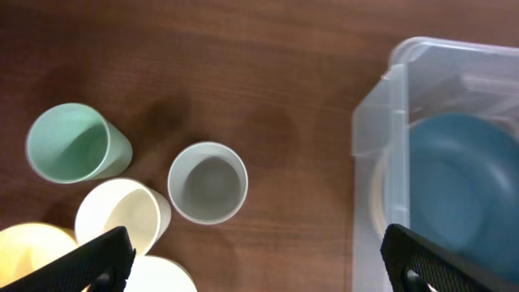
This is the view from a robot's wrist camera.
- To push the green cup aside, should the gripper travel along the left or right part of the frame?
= left
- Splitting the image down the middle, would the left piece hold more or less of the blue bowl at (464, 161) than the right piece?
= less
